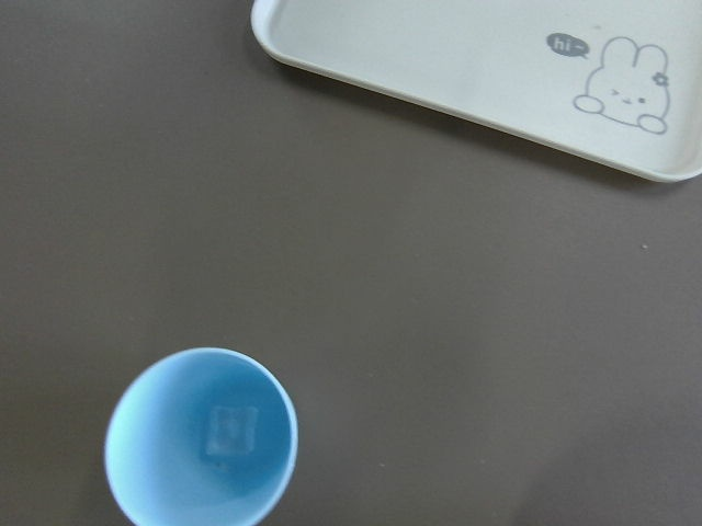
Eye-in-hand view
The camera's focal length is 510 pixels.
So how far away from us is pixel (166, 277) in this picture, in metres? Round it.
0.30 m.
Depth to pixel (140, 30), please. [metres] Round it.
0.34 m.
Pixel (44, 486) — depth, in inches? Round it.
11 in.
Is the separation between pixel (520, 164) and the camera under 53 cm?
Yes.
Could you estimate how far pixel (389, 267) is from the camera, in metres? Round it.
0.30 m.
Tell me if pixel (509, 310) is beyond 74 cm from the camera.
No.
